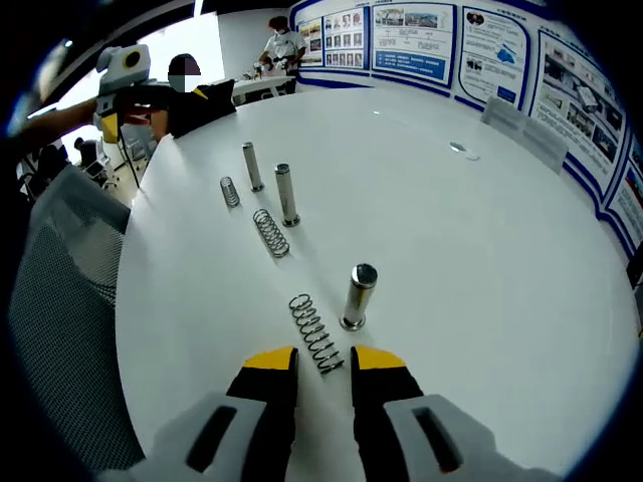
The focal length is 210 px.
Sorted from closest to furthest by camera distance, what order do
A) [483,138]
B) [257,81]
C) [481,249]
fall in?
[481,249], [483,138], [257,81]

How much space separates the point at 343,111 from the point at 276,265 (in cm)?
47.0

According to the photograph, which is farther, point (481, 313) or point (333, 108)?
point (333, 108)

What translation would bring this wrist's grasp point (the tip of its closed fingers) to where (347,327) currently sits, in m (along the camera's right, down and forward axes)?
(0.010, -0.011, 0.003)

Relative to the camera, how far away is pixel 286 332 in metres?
0.129

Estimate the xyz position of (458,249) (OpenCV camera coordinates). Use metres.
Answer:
(0.124, 0.001, 0.170)

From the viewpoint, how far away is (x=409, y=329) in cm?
12.7

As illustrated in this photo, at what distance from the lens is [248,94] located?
1.897 metres

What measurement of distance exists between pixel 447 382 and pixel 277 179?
190mm

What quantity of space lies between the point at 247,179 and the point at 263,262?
0.141 meters

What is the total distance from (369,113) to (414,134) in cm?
15.4

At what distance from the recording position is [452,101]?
1.478 metres

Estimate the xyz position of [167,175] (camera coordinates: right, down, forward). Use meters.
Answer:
(-0.291, -0.136, 0.293)

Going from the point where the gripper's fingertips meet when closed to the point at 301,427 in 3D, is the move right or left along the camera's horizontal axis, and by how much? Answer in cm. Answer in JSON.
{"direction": "left", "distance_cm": 1.7}

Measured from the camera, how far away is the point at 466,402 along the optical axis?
0.290 ft

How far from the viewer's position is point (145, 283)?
0.491ft

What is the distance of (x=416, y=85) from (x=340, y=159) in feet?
8.137

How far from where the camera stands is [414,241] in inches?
6.96

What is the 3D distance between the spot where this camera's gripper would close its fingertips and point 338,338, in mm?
6

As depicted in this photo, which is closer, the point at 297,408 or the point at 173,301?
the point at 297,408

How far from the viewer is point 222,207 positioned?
0.702ft

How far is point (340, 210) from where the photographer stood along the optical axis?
20.4 centimetres

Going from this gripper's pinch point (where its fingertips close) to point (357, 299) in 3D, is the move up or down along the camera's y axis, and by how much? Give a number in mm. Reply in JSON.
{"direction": "up", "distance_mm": 38}

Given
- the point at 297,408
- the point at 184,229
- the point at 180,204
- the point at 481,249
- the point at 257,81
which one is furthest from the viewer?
the point at 257,81

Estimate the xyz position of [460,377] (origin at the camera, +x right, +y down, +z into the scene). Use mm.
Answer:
(90, 86, 101)

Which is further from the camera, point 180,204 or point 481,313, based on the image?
point 180,204

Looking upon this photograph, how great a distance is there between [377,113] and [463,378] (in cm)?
56.0
